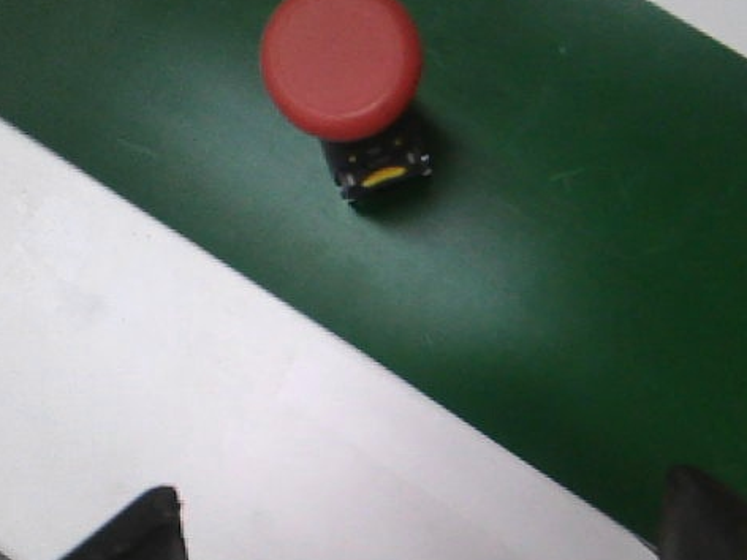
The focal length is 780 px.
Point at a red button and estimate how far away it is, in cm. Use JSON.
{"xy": [342, 43], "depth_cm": 18.1}
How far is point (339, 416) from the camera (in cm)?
32.1
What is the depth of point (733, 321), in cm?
24.8
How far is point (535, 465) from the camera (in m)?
0.248
